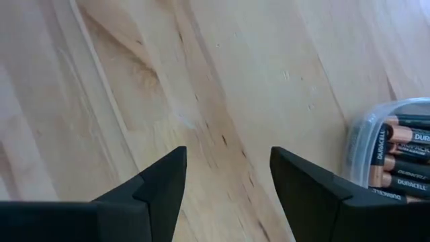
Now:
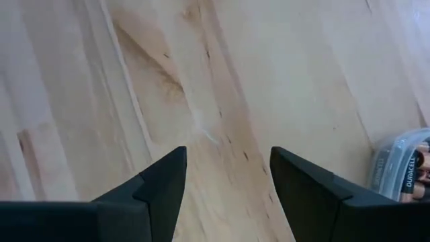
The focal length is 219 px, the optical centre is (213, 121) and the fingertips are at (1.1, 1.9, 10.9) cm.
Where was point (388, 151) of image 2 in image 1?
[360, 127]
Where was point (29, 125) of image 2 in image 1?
out of view
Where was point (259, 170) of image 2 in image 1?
[237, 153]
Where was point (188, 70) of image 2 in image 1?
[162, 56]
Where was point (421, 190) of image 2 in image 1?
[391, 162]
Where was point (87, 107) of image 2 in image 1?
[58, 98]
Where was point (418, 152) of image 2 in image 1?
[387, 126]
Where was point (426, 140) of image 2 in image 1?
[395, 114]
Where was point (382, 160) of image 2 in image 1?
[355, 136]
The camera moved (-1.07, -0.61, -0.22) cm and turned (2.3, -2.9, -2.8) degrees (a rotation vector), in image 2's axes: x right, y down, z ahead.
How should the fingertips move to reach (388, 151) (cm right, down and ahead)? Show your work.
In image 1: (360, 127)
Lens distortion: small
Corrected for the turn = (360, 127) rotated by (-2.3, 2.9, 2.8) degrees = (376, 144)
Disparity in x = 376 − 388 = -12 px
Pixels from centre = 376 − 213 = 163 px
Depth = (focal length × move right − pixels from centre × move ahead) / disparity = (219 × (-1.07) − 163 × (-0.22)) / (-12) = (-234.33 − (-35.86)) / (-12) = -198.47 / (-12) = 16.5 cm
Right of the camera ≈ 13.4 cm
Down from the camera ≈ 2.3 cm
From the fingertips = (right, down, depth) − fingertips = (13.4, 2.3, 16.5) − (1.1, 1.9, 10.9) = (12.3, 0.4, 5.6) cm
Between the fingers? no
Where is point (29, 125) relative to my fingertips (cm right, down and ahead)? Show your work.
In image 1: out of view, so can't triangulate
Depth ≈ 22.6 cm
Right of the camera ≈ -19.4 cm
Down from the camera ≈ 0.4 cm
From the fingertips = (right, down, depth) − fingertips = (-19.4, 0.4, 22.6) − (1.1, 1.9, 10.9) = (-20.5, -1.5, 11.7) cm
Between the fingers? no
